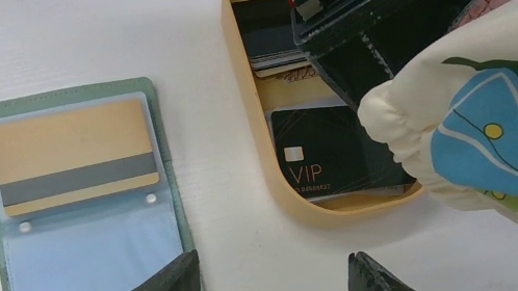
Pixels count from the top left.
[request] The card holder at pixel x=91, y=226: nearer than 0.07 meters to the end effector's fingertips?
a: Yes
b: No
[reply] b
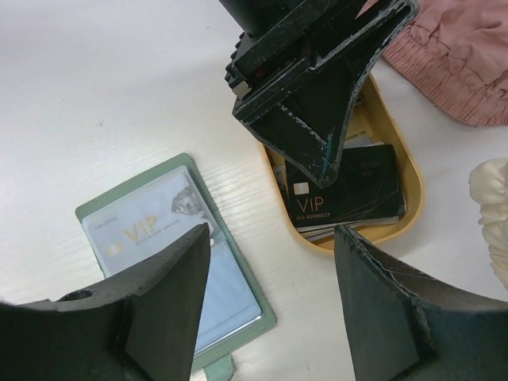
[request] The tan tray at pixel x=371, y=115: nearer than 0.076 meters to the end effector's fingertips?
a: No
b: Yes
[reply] a
